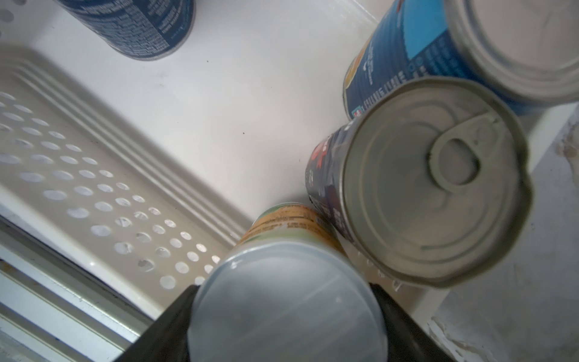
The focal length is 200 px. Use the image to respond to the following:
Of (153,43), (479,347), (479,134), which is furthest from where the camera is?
(479,347)

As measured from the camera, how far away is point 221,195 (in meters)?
0.177

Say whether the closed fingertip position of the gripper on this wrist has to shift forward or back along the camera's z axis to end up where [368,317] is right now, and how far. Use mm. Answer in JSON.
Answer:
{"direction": "back", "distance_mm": 27}

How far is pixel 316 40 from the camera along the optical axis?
177 millimetres

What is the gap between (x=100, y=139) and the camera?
0.561 feet

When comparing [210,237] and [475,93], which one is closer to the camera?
[475,93]

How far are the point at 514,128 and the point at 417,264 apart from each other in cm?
6.0

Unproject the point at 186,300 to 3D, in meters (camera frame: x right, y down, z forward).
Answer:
(-0.040, 0.046, 0.082)

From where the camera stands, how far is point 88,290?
7.05 inches

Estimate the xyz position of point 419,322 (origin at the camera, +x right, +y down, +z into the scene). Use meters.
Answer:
(0.068, 0.067, 0.103)

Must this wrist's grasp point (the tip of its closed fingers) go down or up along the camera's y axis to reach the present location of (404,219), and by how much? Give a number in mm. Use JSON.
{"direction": "up", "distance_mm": 37}

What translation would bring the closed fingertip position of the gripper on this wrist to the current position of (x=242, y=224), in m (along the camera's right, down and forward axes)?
(-0.038, -0.014, 0.083)

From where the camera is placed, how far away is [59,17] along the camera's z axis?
0.167 metres

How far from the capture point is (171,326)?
7.0 cm

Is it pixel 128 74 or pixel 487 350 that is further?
pixel 487 350

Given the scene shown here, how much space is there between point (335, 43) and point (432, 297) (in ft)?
0.608

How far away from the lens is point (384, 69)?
0.111 m

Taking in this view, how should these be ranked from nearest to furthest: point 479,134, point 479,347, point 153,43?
point 479,134
point 153,43
point 479,347

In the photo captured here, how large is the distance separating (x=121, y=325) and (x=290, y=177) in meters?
0.192

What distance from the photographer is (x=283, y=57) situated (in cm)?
17.6

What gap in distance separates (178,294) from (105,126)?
15.0 centimetres

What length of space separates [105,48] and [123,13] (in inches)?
2.51

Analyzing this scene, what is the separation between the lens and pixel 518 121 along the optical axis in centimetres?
7.6

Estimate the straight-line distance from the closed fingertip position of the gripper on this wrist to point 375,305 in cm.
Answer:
4.0

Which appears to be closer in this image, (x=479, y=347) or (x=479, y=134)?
(x=479, y=134)

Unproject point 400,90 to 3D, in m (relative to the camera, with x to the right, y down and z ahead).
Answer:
(0.043, -0.031, 0.076)
